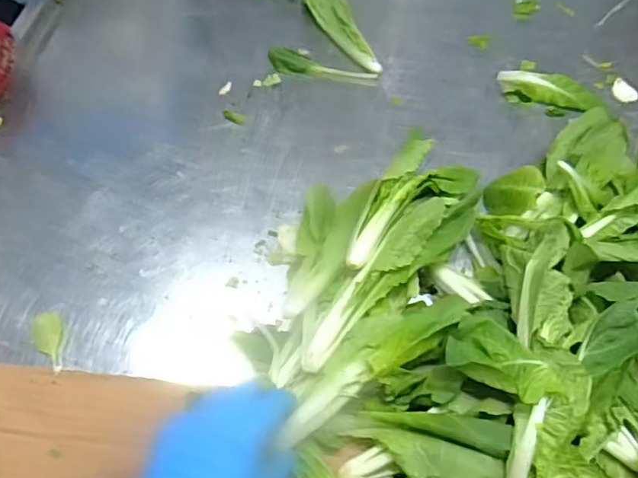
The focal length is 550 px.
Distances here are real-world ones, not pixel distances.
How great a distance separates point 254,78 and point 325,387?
373 millimetres

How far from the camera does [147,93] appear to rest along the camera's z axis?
62.1cm

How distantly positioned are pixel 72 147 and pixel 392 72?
0.36 metres

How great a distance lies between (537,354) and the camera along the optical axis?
402 millimetres

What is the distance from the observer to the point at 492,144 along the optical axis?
1.947 ft

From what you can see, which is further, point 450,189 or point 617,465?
point 450,189

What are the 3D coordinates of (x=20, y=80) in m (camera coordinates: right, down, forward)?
(-0.326, -0.174, 0.621)

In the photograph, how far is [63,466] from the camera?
419 millimetres

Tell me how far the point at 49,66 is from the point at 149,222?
246mm

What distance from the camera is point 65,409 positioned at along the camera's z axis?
443 millimetres

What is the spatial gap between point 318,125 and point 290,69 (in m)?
0.09

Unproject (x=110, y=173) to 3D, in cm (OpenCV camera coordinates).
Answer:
(-20.8, -6.6, 56.5)

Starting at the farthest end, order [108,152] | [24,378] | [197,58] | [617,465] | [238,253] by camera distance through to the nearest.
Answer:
[197,58]
[108,152]
[238,253]
[24,378]
[617,465]

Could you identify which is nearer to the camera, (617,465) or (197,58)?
(617,465)

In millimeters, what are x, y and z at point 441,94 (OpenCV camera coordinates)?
(139, -163, 624)

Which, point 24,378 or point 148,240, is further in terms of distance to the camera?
point 148,240

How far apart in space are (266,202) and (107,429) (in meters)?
0.25

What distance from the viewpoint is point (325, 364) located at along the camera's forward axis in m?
0.43

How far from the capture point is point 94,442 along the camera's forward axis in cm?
42.8

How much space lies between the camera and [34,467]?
0.42 meters

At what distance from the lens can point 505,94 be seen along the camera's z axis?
625 millimetres

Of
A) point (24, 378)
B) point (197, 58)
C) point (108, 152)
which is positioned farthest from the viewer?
point (197, 58)

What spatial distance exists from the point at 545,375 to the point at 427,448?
10.0 cm
